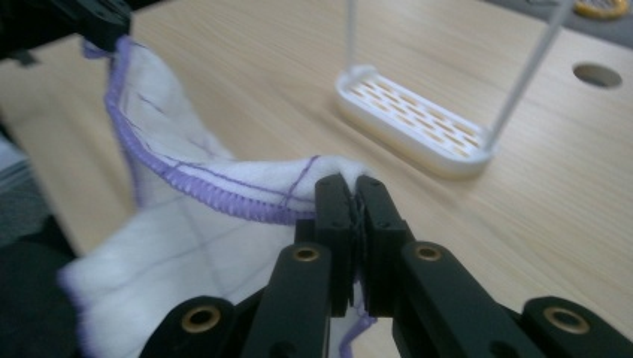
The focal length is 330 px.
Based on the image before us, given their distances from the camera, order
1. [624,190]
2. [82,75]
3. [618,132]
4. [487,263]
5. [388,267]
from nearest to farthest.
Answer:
[388,267]
[487,263]
[624,190]
[618,132]
[82,75]

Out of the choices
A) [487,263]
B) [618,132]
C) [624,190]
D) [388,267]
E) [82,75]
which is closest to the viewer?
[388,267]

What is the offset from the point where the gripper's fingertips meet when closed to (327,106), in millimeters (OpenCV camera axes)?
(4, -84, 236)

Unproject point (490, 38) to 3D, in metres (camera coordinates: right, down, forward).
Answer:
(0.230, -0.186, 0.425)

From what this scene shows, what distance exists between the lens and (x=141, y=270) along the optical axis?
0.766 feet

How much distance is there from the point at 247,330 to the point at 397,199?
0.752 ft

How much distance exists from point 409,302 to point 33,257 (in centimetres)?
32.7

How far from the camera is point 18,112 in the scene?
354mm

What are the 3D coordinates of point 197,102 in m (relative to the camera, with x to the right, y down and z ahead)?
(-0.130, -0.085, 0.357)

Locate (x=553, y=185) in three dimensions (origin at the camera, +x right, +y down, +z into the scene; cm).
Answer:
(20.5, 0.6, 27.8)

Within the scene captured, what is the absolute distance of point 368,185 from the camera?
0.317ft

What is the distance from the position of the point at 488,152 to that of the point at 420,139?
5.6cm

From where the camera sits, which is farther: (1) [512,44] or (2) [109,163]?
(1) [512,44]

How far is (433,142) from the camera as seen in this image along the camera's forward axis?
0.296 m

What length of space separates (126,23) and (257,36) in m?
0.273

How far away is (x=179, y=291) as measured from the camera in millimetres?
224

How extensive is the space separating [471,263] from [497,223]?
0.149 feet

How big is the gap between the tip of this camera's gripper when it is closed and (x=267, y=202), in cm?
2.7

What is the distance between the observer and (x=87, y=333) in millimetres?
216

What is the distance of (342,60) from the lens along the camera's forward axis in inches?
15.77

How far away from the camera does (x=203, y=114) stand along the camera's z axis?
0.346m

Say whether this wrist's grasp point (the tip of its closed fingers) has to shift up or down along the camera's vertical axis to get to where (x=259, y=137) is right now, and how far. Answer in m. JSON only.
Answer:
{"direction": "up", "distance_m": 0.047}

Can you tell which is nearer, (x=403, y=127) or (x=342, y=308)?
(x=342, y=308)

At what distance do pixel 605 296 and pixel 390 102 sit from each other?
0.230 metres

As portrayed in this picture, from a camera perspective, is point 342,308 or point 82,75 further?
point 82,75

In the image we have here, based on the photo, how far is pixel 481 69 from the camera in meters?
0.383

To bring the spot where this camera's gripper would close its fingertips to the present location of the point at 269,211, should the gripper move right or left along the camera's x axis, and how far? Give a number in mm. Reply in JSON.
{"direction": "left", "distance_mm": 25}
